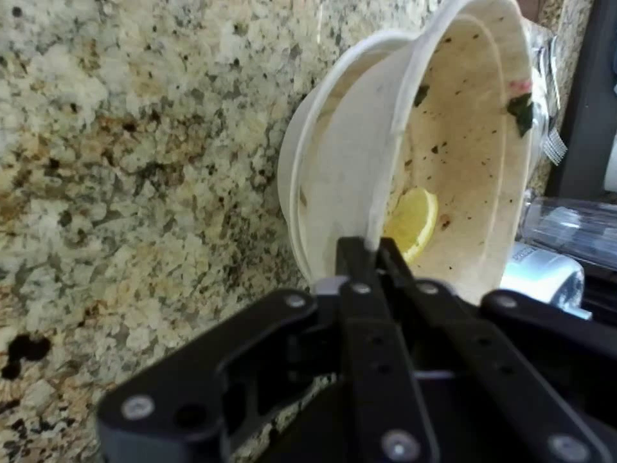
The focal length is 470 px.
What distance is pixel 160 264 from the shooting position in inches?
12.22

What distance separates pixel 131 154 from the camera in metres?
0.275

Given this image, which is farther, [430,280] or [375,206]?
[375,206]

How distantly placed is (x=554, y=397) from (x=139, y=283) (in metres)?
0.268

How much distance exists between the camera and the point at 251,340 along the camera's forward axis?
0.103 meters

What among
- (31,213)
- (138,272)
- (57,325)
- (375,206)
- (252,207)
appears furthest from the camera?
(252,207)

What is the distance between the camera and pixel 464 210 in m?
0.286

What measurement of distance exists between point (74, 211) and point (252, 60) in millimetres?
157

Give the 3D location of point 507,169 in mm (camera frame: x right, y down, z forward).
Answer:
(111, -35, 271)

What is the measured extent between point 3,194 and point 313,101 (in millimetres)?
183

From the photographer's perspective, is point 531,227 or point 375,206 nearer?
point 375,206

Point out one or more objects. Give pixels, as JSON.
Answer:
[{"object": "lemon slice", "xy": [414, 222]}]

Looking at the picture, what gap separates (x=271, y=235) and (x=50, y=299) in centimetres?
17.4

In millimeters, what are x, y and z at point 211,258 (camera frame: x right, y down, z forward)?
(-71, 20, 342)

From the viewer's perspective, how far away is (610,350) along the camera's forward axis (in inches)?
4.11

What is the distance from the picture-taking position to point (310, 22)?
360mm

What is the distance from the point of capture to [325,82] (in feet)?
0.994

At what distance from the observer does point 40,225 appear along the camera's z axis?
24.5 cm
